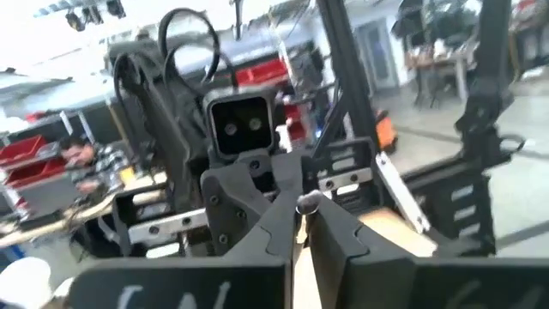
> Distance of pixel (x=259, y=69) from camera < 8 metres?
Yes
> Range to pixel (x=497, y=227)?
Looks like 1.57 metres.
> Need depth of pixel (x=449, y=32) from the camera.
It's about 4.02 metres away.
> what is distance of pixel (x=262, y=139) to the camera
I'd estimate 0.21 metres.
